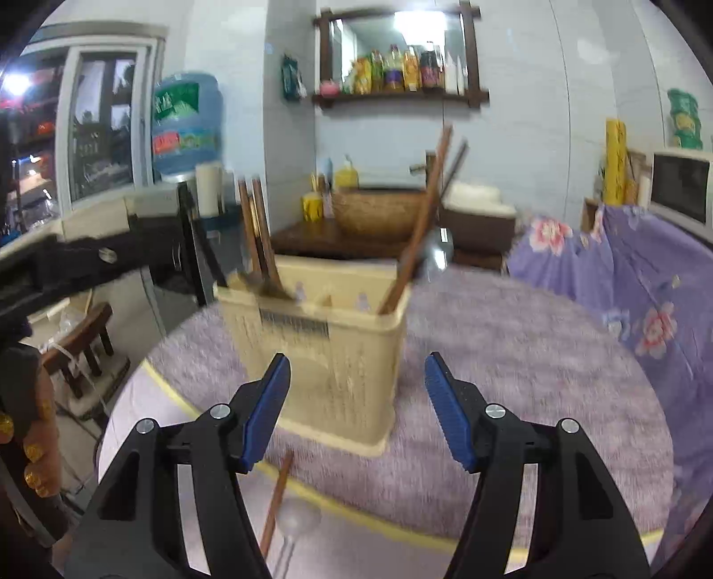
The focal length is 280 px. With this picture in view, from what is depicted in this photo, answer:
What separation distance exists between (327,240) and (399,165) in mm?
535

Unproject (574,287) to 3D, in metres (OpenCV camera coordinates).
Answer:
(0.596, 0.000, 0.579)

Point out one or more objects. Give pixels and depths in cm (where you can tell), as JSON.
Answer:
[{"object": "beige perforated utensil holder", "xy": [330, 352], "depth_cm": 17.1}, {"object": "loose chopstick", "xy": [276, 503], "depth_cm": 16.6}, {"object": "clear spoon", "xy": [297, 519]}]

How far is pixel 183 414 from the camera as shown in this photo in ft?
0.808

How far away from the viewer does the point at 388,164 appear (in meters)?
1.113

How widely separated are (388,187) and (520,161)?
1.955 feet

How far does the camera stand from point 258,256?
23.3 cm

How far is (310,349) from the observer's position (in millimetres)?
176

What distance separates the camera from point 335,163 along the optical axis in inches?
46.43

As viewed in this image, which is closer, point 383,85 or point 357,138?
point 383,85

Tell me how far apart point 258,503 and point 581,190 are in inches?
56.20

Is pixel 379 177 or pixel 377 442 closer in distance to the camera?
pixel 377 442

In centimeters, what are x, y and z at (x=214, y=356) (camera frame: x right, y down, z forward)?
(-20.4, 9.9, 34.4)

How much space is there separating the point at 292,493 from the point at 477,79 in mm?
1320

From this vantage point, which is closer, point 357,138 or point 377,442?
point 377,442

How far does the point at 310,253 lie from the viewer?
2.992 ft

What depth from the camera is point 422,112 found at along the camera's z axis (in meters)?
0.968

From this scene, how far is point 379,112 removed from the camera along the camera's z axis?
102.1 centimetres
